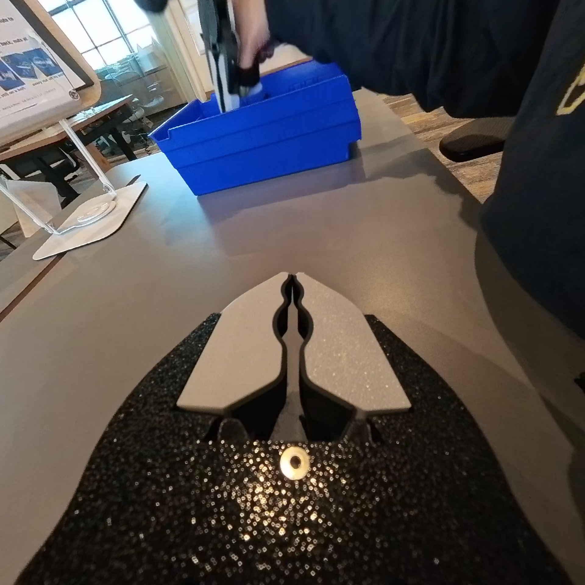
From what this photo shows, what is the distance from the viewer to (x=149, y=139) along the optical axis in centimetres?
427.5

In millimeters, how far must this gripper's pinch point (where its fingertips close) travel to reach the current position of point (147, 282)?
233

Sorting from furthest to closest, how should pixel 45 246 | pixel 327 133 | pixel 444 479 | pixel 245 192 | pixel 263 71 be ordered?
pixel 263 71 → pixel 45 246 → pixel 245 192 → pixel 327 133 → pixel 444 479

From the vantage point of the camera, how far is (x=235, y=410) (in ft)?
0.209

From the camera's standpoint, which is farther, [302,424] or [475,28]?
[475,28]

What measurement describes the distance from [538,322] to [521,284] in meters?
0.032

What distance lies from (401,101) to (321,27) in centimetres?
304.1

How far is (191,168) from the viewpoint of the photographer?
0.386 meters

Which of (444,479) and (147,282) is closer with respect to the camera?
(444,479)

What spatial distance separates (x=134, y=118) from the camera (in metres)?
4.100

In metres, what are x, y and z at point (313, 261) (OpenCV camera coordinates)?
(0.021, -0.031, 0.247)

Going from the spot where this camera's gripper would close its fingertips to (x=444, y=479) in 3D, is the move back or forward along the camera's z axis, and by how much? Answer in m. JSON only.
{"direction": "back", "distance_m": 0.096}

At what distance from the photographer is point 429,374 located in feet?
0.239

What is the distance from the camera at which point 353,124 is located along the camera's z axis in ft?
1.073

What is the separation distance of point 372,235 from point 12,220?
4772 millimetres

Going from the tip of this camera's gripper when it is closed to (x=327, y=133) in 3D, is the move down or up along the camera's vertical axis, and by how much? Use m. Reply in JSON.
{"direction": "up", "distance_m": 0.209}

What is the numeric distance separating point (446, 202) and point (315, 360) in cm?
25.8

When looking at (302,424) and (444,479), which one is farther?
(302,424)

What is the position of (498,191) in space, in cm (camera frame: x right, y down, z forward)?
(16.1, -7.9, 19.2)

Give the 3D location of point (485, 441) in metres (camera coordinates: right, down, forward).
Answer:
(0.045, 0.035, 0.058)

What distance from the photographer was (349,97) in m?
0.303

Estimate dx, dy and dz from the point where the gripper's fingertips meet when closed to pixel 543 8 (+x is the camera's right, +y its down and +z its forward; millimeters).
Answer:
(190, -207, 42)

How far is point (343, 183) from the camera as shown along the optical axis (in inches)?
13.13

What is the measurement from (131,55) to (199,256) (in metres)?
6.797

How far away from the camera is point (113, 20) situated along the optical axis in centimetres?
443.6

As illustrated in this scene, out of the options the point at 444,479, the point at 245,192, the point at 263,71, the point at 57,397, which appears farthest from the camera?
the point at 263,71

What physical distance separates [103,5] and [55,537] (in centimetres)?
746.9
